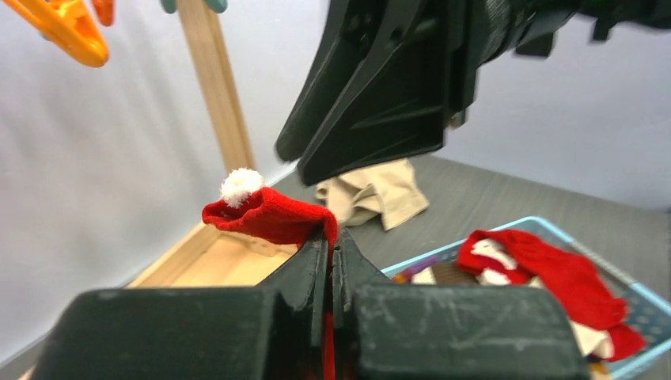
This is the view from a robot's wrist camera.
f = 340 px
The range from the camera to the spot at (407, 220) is 0.649 metres.
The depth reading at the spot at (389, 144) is 0.183 metres.
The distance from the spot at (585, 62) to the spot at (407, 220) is 0.416 metres.
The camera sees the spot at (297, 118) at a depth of 0.188 metres.
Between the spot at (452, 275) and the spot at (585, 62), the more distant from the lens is the spot at (585, 62).
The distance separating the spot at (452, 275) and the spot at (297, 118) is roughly 0.312 metres.
